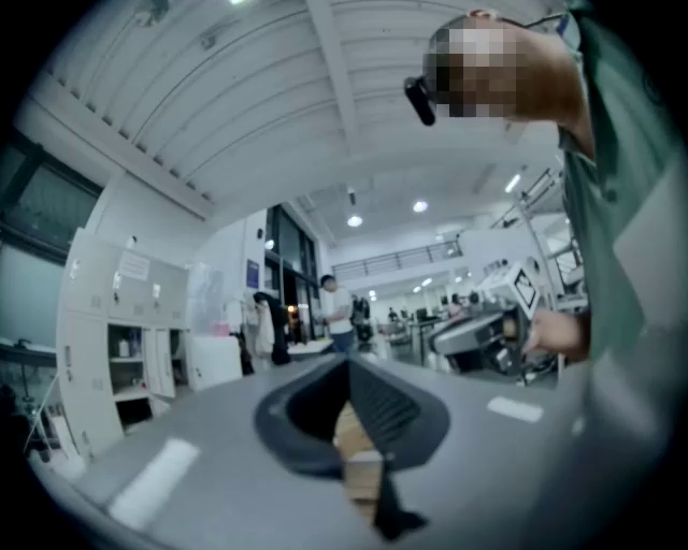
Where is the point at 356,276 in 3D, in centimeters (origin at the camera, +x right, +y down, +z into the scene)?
(51.0, 9.8, 716.2)

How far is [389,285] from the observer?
6889mm

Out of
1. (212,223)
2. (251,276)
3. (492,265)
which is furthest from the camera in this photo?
(492,265)

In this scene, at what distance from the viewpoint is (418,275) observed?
6571 mm

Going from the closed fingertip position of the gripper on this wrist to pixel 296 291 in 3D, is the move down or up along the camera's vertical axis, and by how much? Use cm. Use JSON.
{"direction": "down", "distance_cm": 44.0}

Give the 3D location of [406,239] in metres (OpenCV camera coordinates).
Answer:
(2.801, -1.605, 6.976)

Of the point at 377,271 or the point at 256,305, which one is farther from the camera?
the point at 377,271

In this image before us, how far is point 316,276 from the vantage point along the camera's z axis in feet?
20.812

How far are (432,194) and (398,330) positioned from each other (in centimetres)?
516.9

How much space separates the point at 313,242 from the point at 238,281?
4.888 metres

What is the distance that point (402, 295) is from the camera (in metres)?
6.742

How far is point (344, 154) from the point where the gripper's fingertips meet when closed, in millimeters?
1730

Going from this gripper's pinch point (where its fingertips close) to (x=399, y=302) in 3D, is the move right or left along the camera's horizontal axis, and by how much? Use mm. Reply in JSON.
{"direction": "right", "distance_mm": 2319}

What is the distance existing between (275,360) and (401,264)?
6141mm

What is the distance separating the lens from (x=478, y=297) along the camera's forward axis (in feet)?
0.731

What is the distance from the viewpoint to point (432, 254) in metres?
6.695

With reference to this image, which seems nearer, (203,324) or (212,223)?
(203,324)

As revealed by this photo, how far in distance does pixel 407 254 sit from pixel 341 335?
19.780 feet

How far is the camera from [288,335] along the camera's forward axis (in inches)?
98.70

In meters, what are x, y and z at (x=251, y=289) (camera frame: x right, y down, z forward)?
(-1.424, 0.230, 2.257)

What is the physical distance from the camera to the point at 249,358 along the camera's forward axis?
5.002 feet

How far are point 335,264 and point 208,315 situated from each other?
20.580ft

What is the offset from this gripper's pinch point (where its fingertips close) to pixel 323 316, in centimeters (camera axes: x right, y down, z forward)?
(-27.1, 45.4, 179.7)

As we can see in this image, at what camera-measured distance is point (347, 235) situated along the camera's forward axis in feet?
24.336

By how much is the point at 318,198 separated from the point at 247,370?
16.400 ft

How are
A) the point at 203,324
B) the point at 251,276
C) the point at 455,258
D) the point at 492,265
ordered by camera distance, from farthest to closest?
the point at 455,258, the point at 492,265, the point at 251,276, the point at 203,324

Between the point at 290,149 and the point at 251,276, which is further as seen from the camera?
the point at 251,276
